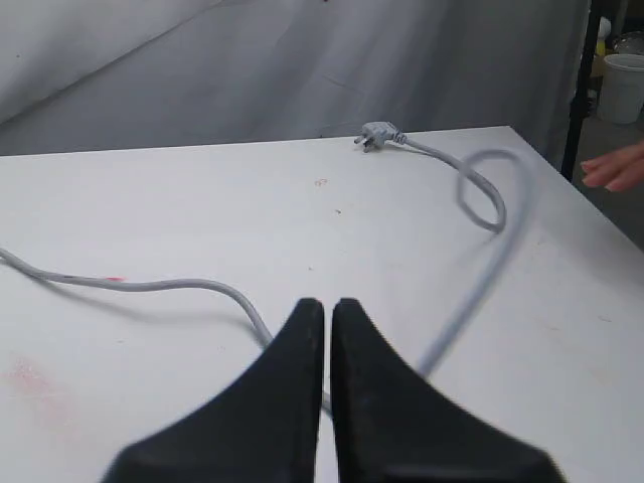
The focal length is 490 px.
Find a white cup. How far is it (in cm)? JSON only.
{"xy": [624, 89], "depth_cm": 233.1}
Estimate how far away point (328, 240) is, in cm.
47.4
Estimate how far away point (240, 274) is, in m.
0.44
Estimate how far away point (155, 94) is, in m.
0.93
